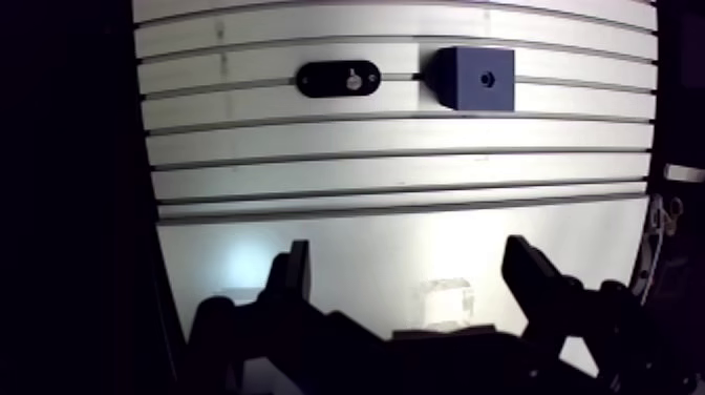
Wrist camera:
Prompt: What's the depth of the slotted table near (399, 168) in this frame? Use a full sentence.
Response: The distance from the camera to the slotted table near (399, 168) is 20.8 inches.

Prompt: In three-dimensional space, how far apart are the black oval holder near (314, 80) and the slotted table near (399, 168)? Use a full sentence.
Response: The actual distance between the black oval holder near (314, 80) and the slotted table near (399, 168) is close to 6.3 inches.

Prompt: Estimate how far from the lens the black oval holder near (314, 80) is. Use a full sentence.
Response: The photo places the black oval holder near (314, 80) at a depth of 18.8 inches.

